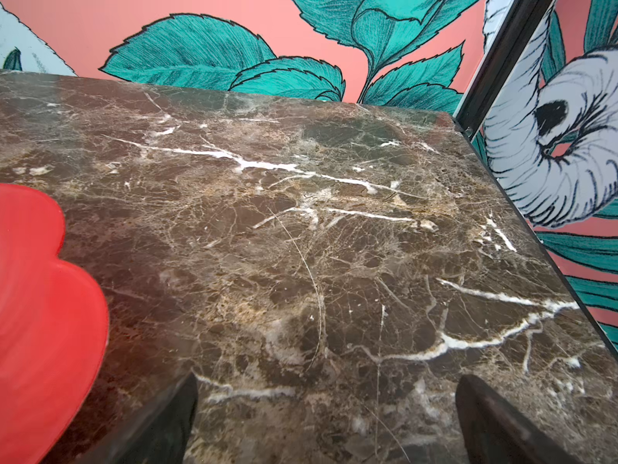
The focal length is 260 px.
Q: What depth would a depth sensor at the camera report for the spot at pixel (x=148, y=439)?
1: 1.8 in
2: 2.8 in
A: 2
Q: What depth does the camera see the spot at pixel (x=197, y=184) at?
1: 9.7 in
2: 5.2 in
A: 1
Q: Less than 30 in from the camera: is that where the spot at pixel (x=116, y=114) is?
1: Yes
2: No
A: 1
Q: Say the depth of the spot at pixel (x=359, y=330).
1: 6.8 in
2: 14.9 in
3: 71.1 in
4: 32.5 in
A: 1
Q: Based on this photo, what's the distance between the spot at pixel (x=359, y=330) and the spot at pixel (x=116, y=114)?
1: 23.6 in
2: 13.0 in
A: 2
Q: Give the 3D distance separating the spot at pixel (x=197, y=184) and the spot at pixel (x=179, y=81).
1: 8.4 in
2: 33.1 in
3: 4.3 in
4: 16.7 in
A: 1
